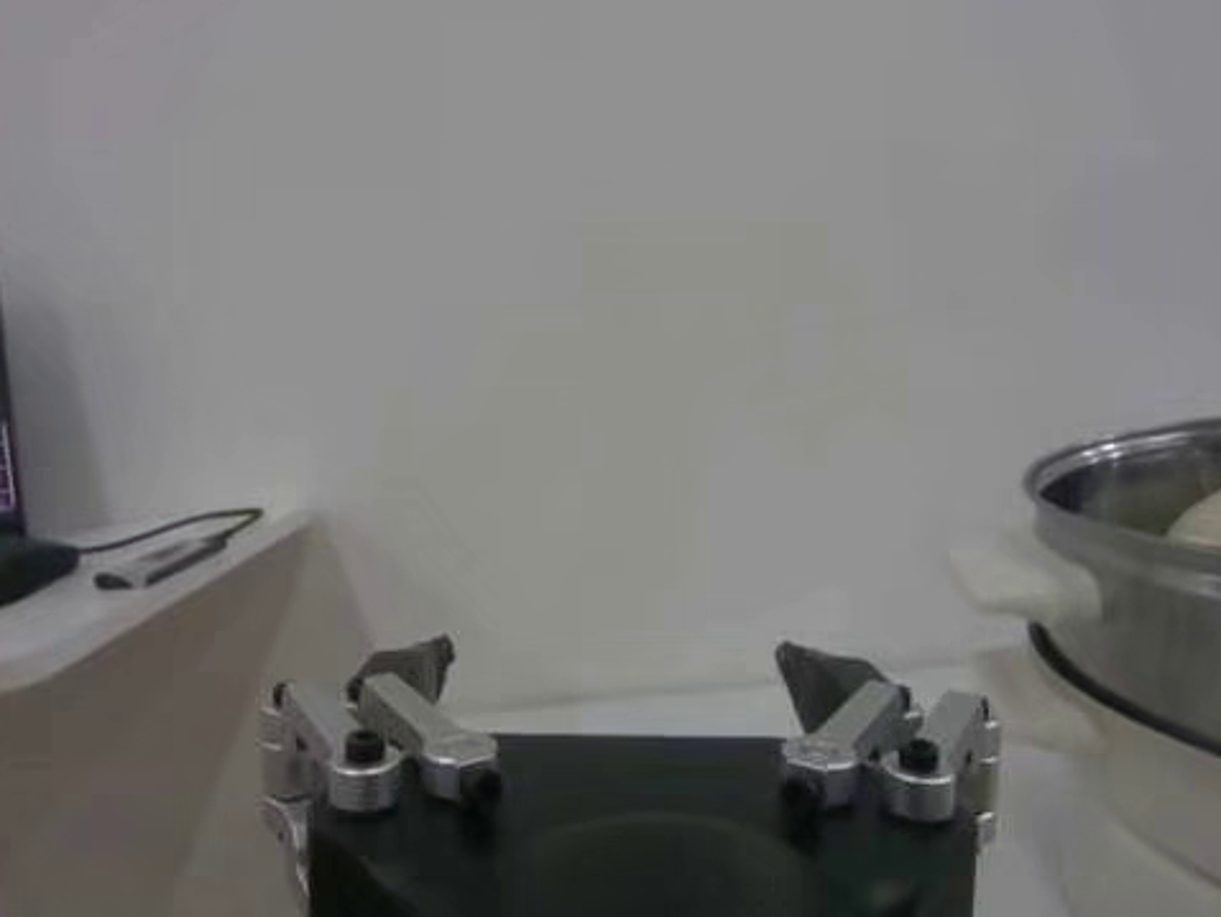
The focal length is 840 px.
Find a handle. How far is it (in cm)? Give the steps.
Location: (1017, 578)
Endpoints: (952, 562), (1100, 591)
Apparent size = √((1100 - 952)² + (591 - 562)²) = 151 px
Real size ≈ 6.3 cm
Distance = focal length × real size / apparent size = 840 × 6.3 / 151 = 35.0 cm
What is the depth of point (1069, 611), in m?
0.336
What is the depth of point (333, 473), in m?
0.743
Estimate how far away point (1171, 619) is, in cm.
29.7
